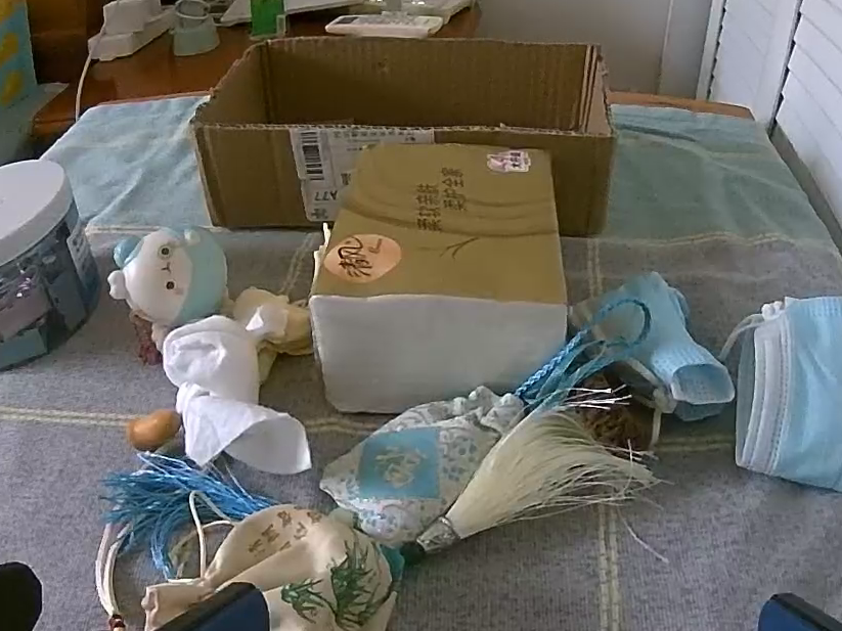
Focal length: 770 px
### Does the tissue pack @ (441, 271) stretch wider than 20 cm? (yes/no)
No

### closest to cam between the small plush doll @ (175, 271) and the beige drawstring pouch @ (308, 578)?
It's the beige drawstring pouch.

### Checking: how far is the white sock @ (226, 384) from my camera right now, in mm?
I'd estimate 275 mm.

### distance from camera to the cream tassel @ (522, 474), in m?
It's about 0.266 m away.

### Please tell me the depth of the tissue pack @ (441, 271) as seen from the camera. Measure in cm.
Looks like 27.8 cm.

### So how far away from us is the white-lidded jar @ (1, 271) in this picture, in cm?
Looks like 29.1 cm.

